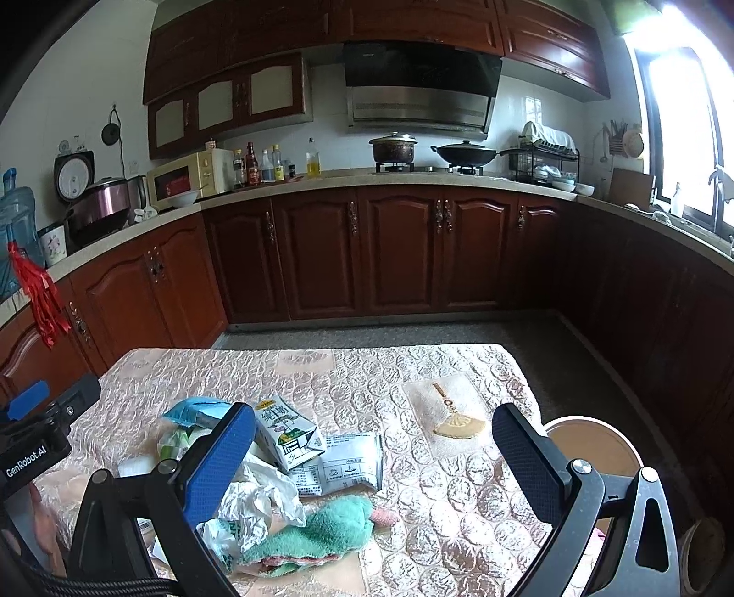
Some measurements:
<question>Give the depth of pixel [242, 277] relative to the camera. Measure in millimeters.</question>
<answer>1270 millimeters</answer>
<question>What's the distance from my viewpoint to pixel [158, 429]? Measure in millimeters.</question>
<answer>305 millimeters</answer>
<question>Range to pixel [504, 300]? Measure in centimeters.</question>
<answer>140.3 centimeters</answer>
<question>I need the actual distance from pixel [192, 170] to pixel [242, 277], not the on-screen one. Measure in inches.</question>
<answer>27.0 inches</answer>
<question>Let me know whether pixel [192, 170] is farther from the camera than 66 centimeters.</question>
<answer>Yes</answer>
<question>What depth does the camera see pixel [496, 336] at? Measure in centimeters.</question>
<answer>136.0 centimeters</answer>
